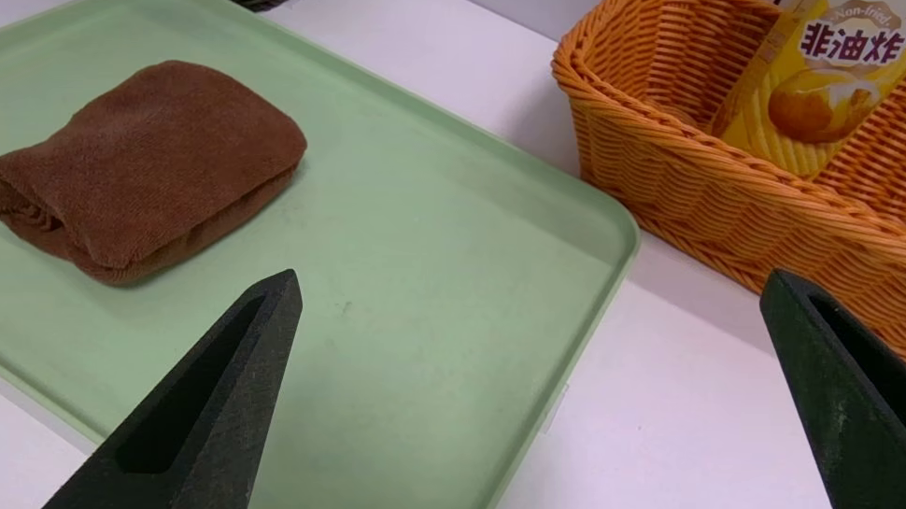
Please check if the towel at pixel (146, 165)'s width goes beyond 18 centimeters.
no
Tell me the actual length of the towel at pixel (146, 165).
128 millimeters
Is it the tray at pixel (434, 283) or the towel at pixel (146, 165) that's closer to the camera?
the towel
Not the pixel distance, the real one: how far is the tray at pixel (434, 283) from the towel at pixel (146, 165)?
140 millimeters
